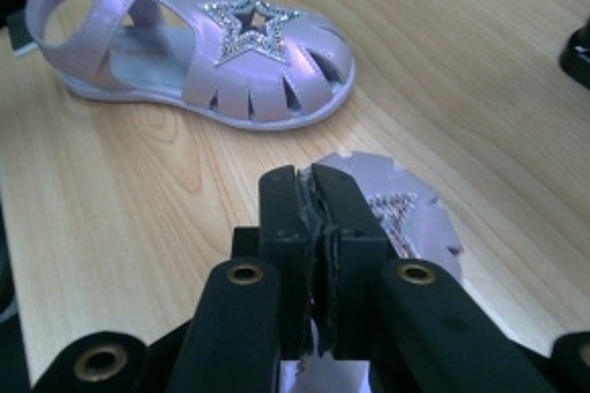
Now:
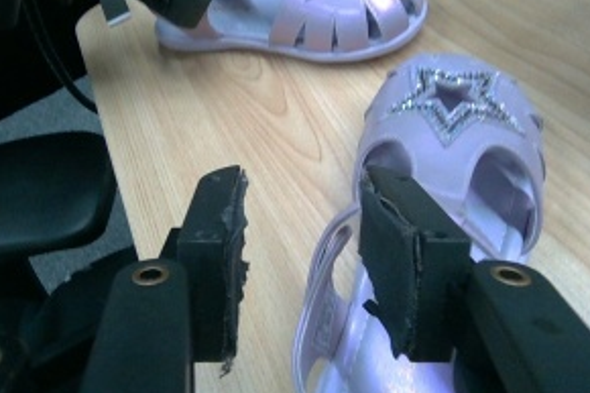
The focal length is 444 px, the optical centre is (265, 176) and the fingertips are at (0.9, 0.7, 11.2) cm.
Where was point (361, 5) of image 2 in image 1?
[278, 74]
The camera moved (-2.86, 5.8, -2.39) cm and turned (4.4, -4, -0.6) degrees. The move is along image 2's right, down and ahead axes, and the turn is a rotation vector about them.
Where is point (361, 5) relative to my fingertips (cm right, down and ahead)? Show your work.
Same point in image 1: (278, 74)
Lens distortion: small
With the camera's turn undone = (278, 74) rotated by (-4.4, 4, 0.6) degrees = (310, 109)
Shift in y = 109 - 5 = 104 px
Pixels from centre = 109 - 176 = -67 px
Depth = (focal length × move down - pixels from centre × move ahead) / shift = (444 × 5.8 - (-67) × (-2.39)) / 104 = (2575.2 - 160.13) / 104 = 2415.07 / 104 = 23.2 cm
Right of the camera = (x - centre x) × depth / focal length = (361 - 265) × 23.2 / 444 = 5.0 cm
Down from the camera = (y - centre y) × depth / focal length = (5 - 176) × 23.2 / 444 = -8.9 cm
Offset = (right, down, depth) - fingertips = (5.0, -8.9, 23.2) - (0.9, 0.7, 11.2) = (4.1, -9.6, 12.0) cm
If I closed now, would that point be between the fingertips? no
